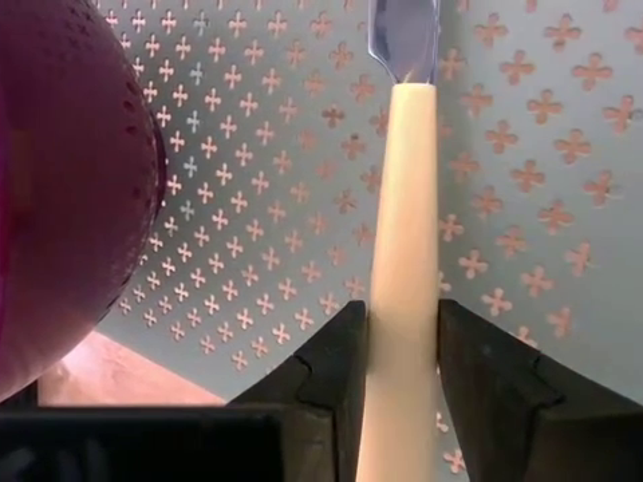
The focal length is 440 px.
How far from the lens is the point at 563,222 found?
0.314 ft

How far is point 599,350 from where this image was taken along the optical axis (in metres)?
0.095

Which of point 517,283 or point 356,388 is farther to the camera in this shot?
point 517,283

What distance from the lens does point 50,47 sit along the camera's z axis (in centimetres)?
9.6

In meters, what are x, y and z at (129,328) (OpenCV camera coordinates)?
(-0.083, 0.038, 0.194)

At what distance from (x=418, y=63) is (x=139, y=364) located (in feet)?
1.447

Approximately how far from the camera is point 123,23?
0.169 metres

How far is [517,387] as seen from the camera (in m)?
0.060

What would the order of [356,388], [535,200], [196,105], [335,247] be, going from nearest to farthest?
[356,388], [535,200], [335,247], [196,105]

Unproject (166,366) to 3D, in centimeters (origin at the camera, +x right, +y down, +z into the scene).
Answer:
(-6.3, 5.2, 18.3)

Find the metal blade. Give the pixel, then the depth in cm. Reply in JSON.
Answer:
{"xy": [398, 34], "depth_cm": 10.7}

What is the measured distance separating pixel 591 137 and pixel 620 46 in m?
0.019

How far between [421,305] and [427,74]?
2.21 inches

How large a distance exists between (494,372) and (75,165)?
0.096m

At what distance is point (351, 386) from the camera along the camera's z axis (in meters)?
0.069

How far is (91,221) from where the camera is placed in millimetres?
107

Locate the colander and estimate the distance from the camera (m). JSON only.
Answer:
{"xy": [48, 201], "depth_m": 0.094}

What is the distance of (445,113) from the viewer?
0.352ft

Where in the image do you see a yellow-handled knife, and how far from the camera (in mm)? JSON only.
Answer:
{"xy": [402, 201], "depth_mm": 100}

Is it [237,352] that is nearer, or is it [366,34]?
[366,34]
